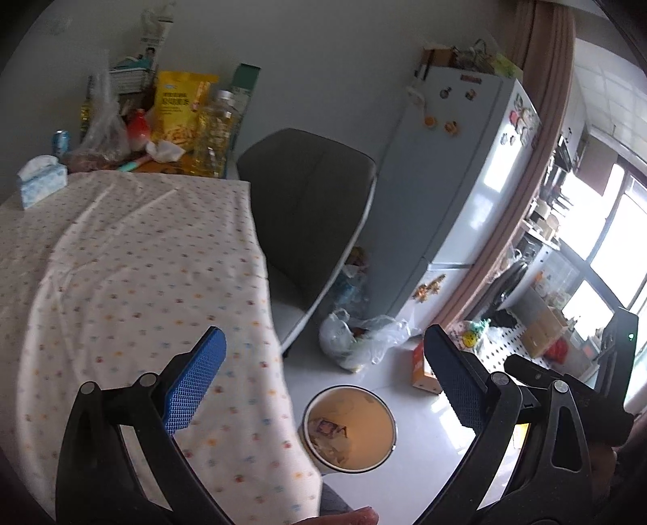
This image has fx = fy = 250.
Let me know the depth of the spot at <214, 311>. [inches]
10.4 in

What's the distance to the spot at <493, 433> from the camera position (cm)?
4.2 cm

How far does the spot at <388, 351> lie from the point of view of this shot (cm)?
127.7 cm

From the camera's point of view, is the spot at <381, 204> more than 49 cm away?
Yes

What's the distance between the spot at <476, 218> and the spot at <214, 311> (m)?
1.038 m

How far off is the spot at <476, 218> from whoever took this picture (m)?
0.907 m

